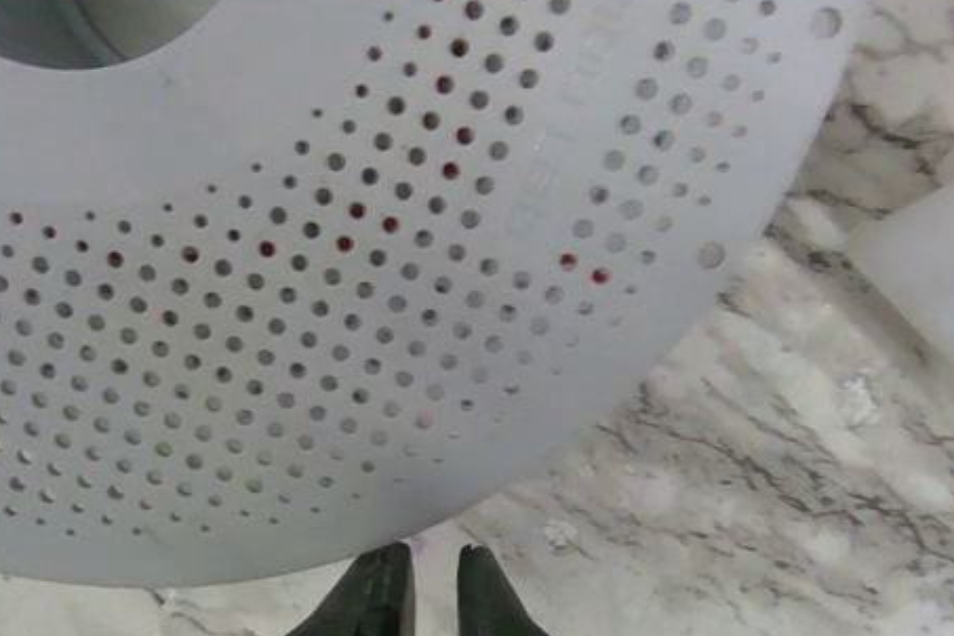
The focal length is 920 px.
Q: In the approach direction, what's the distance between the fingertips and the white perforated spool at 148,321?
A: 10 millimetres
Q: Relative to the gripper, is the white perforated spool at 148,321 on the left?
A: Yep
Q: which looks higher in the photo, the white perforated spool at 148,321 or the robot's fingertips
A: The white perforated spool at 148,321
